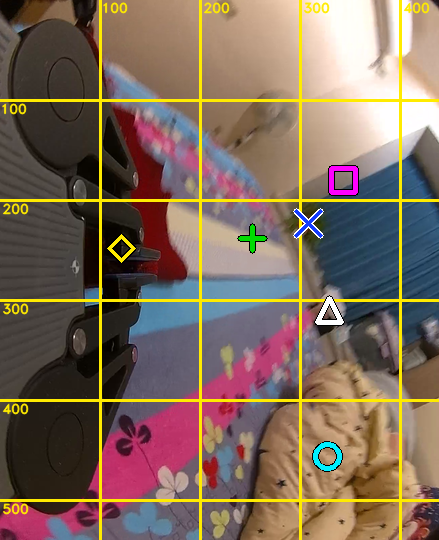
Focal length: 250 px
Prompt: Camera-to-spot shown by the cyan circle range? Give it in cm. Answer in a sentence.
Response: The estimated depth of the spot shown by the cyan circle from the camera is 41 cm.

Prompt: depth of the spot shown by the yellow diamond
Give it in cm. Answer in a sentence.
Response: The spot shown by the yellow diamond is at a depth of 9 cm.

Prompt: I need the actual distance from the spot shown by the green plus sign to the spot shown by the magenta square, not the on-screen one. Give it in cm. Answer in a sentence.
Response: The real-world distance between the spot shown by the green plus sign and the spot shown by the magenta square is approximately 178 cm.

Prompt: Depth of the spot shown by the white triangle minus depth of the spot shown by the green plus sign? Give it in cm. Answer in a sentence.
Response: The additional distance from the camera to the spot shown by the white triangle, beyond the spot shown by the green plus sign, is 81 cm.

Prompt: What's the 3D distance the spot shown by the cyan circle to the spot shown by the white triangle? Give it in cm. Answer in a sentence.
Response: The distance of the spot shown by the cyan circle from the spot shown by the white triangle is about 166 cm.

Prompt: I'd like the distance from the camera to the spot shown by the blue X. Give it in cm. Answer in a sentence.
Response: From the viewpoint of this photo, the spot shown by the blue X is 220 cm away.

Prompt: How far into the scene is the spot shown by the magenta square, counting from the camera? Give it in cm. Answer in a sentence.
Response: The range from the camera to the spot shown by the magenta square is 223 cm.

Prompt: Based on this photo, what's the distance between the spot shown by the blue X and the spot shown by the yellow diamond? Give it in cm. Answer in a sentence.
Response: Measured point to point, the spot shown by the blue X and the spot shown by the yellow diamond are 233 cm apart.

